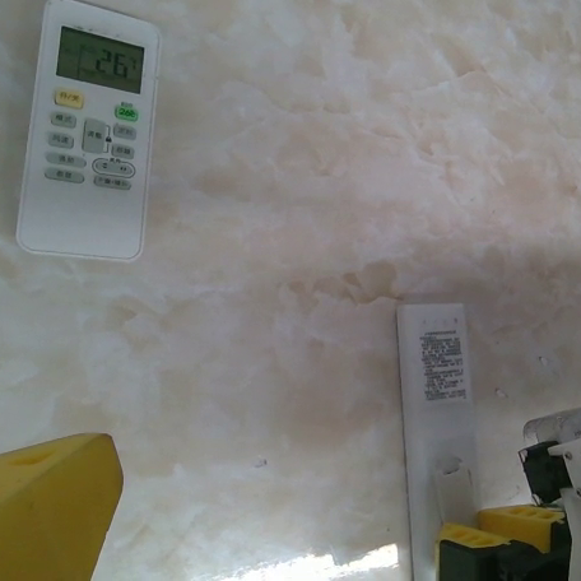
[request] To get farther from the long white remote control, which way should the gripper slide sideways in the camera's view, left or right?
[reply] right
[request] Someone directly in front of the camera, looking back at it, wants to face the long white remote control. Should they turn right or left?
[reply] right
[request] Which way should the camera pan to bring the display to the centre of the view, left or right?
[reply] left
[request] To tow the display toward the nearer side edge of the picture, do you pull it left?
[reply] yes
